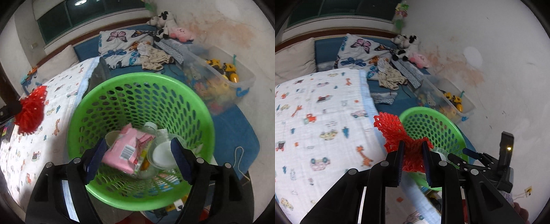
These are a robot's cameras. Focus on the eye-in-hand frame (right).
So how far away from us is the spot at x=338, y=88 in this picture?
A) 113.9 cm
B) 14.5 cm
C) 57.3 cm
D) 28.8 cm
D
Which one is deeper in the image, the spot at x=422, y=178 or the spot at x=440, y=178?
A) the spot at x=440, y=178
B) the spot at x=422, y=178
B
camera to the spot at x=389, y=169 distance pls
A) 7.2 cm
B) 3.6 cm
A
